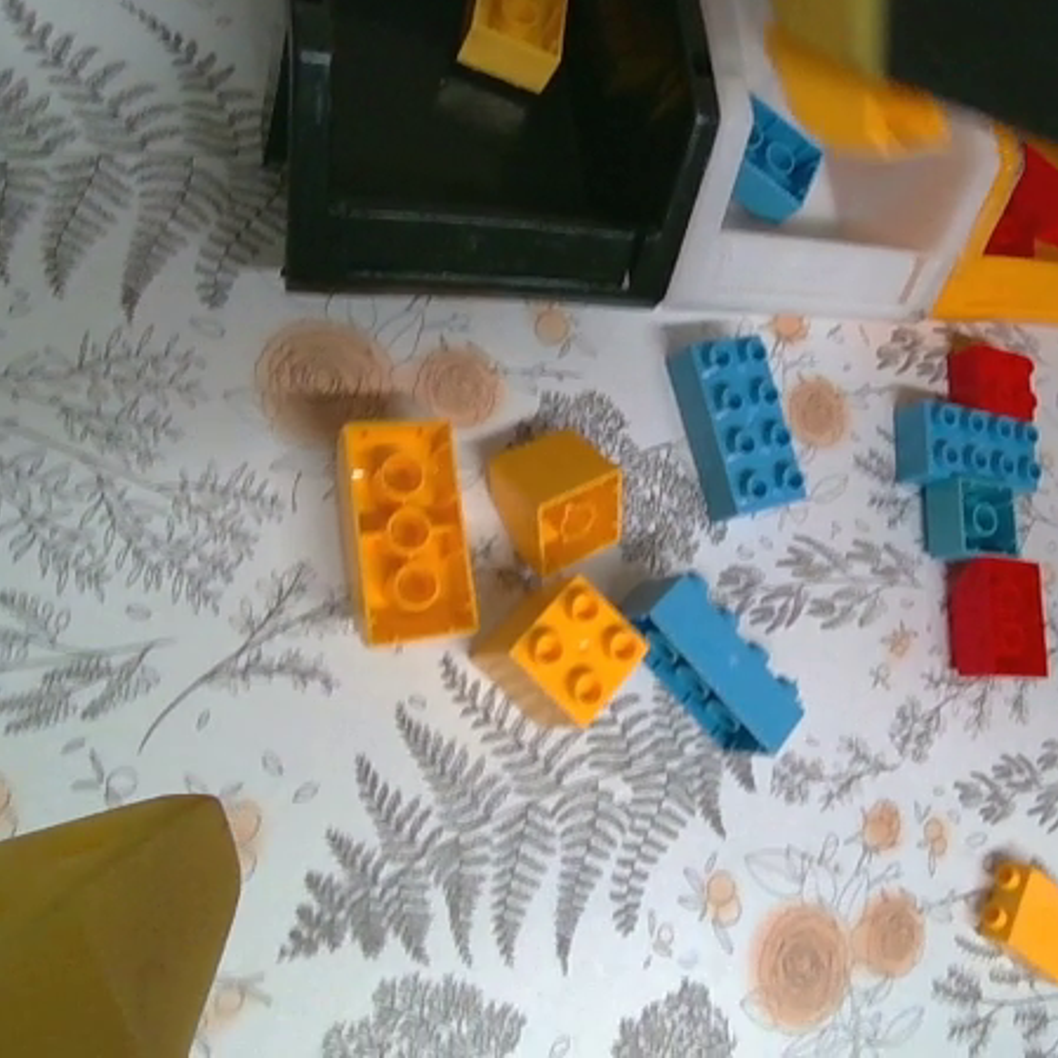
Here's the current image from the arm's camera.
The range from the camera to the bench near (111,399) is 25 cm.
The real-world width of the loose lego near (738,422) is close to 4 cm.
The true length of the loose lego near (738,422), not its pixel size, is 6 cm.
Measured in 3D, the distance from the white bin near (840,281) to the loose lego near (738,422) is 7 cm.
